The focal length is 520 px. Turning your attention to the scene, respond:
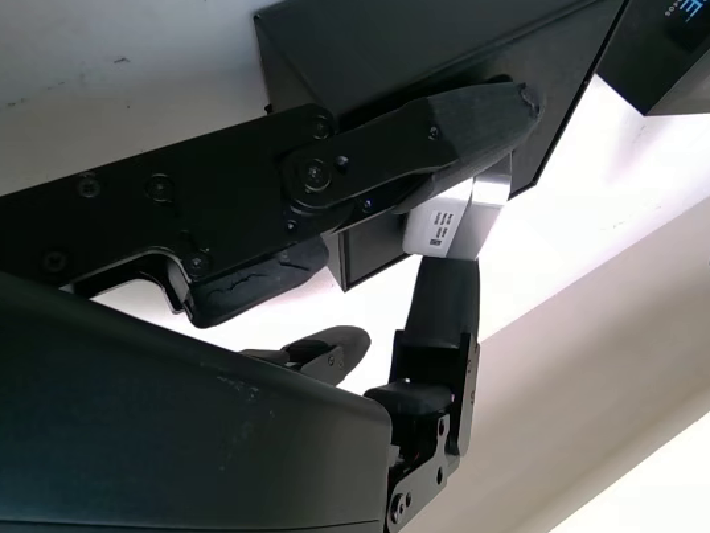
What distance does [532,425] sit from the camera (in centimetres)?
95.1

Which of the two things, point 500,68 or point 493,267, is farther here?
point 493,267

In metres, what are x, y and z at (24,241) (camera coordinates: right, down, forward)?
(-0.045, -0.003, 0.070)

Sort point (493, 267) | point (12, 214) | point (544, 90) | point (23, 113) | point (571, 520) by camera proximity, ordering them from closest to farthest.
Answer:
point (12, 214) → point (23, 113) → point (544, 90) → point (493, 267) → point (571, 520)

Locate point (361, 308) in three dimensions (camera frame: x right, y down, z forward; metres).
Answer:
(0.004, 0.027, 0.335)

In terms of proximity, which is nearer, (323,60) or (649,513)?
(323,60)

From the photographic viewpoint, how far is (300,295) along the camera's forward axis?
26.7cm

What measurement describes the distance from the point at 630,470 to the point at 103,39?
0.92 metres

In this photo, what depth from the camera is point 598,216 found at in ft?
1.66

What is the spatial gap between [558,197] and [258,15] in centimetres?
31.0

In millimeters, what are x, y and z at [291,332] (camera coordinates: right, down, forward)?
(-37, 39, 305)

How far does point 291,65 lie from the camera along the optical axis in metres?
0.11

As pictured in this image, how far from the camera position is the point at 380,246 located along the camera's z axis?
165 millimetres

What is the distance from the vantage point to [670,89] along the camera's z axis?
0.664 feet

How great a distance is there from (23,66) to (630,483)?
92.7 centimetres

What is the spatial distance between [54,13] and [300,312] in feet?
0.67

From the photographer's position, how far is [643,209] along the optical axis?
612mm

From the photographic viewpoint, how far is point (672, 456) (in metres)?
0.80

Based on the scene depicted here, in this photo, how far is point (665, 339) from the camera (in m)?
1.01

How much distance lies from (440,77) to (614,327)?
1.03 m

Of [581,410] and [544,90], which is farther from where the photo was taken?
[581,410]

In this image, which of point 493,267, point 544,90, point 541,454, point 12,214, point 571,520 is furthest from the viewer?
point 541,454

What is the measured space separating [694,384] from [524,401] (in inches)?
12.82
